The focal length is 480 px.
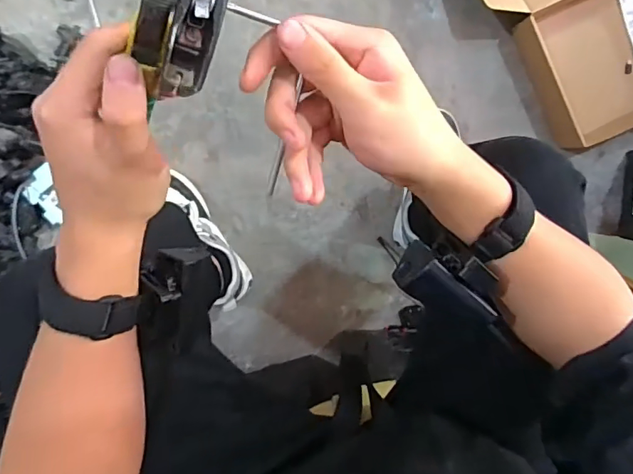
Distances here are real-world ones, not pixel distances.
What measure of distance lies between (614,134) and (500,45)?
30.1 centimetres

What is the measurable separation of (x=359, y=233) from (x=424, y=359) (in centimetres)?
44.3

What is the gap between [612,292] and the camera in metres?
0.32

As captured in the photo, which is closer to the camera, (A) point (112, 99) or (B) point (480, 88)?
(A) point (112, 99)

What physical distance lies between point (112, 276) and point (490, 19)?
0.82m

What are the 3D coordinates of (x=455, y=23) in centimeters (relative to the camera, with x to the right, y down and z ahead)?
(27.4, -42.1, 87.3)

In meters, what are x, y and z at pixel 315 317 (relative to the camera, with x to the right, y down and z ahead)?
(0.005, 0.143, 0.913)

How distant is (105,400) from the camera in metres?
0.35

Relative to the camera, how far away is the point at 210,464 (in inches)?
17.49

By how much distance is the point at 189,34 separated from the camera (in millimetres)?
223

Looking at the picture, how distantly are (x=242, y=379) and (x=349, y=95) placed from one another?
0.35 meters

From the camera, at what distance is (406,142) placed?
0.793 feet

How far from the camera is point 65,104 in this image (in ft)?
0.86

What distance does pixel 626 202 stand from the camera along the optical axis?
35.66 inches

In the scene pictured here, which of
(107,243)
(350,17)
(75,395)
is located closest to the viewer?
(107,243)

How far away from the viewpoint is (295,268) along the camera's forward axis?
898 millimetres

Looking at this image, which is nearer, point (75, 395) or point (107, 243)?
point (107, 243)

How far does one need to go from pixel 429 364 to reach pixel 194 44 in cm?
38.7

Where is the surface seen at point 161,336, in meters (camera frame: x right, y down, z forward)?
(-0.100, 0.064, 0.346)

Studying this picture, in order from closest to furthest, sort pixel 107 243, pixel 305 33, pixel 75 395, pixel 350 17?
pixel 305 33 → pixel 107 243 → pixel 75 395 → pixel 350 17

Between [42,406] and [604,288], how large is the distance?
378 millimetres

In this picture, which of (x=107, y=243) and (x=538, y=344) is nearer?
(x=107, y=243)

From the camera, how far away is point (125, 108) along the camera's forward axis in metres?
0.24
